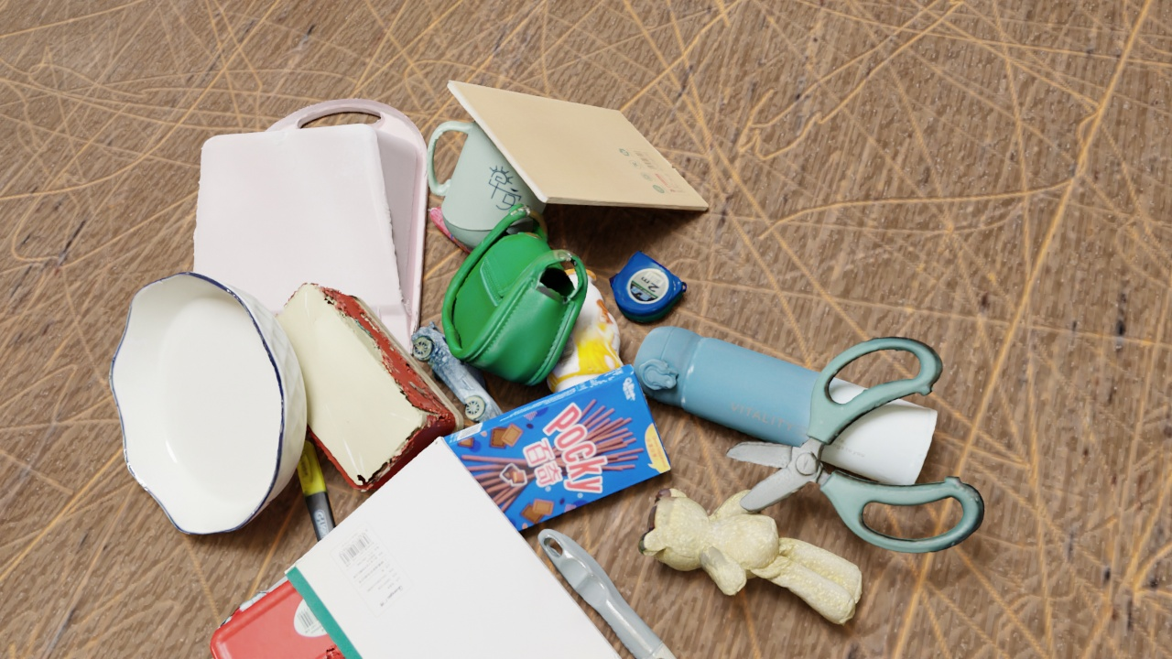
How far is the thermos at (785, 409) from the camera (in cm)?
63.5
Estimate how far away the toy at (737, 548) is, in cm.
59.5
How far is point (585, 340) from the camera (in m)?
0.653
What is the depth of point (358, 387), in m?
0.630
